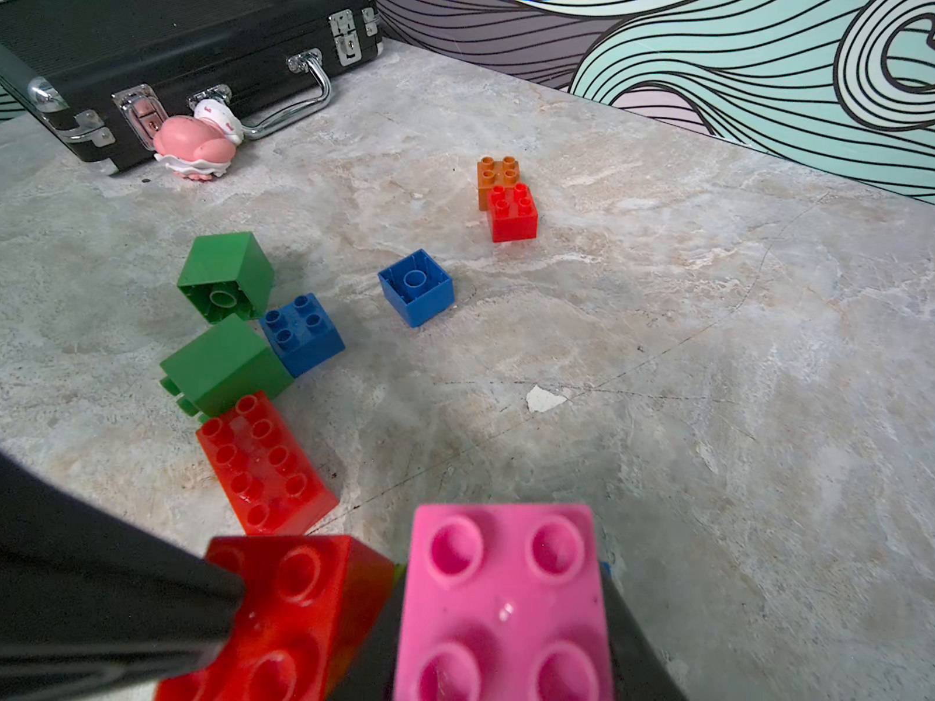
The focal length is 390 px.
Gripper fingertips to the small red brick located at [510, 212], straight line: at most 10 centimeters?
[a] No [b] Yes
[a]
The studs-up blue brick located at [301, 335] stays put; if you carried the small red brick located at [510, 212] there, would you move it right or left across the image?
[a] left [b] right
[a]
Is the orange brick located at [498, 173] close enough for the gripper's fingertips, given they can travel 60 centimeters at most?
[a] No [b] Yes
[b]
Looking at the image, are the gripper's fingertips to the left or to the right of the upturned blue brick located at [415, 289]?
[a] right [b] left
[a]
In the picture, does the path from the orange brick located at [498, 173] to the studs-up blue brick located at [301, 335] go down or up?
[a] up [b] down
[b]
